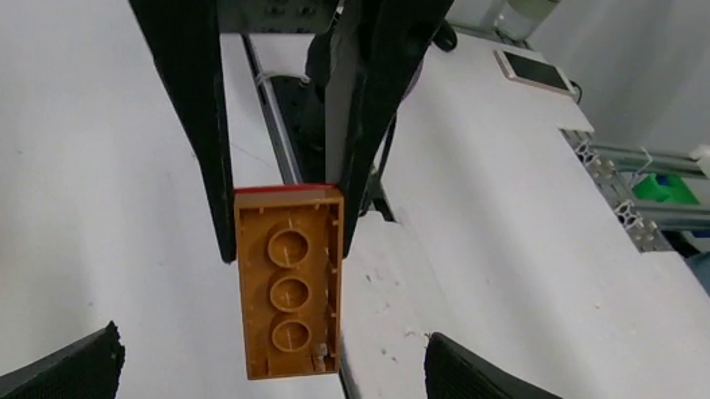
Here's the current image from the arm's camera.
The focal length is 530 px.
> From the jaws, how far left or right is the lego seen at (288, 225), in m? Leave out the unit. Count right as positive.
0.005
